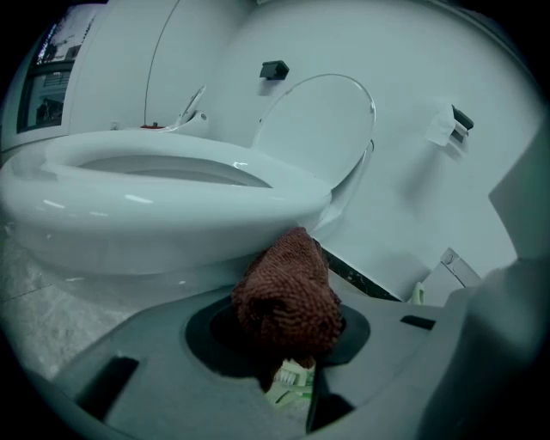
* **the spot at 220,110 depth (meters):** 0.979
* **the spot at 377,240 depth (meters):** 0.577
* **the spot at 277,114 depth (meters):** 0.376
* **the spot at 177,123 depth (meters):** 0.778
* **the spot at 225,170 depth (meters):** 0.296
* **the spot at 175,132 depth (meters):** 0.613
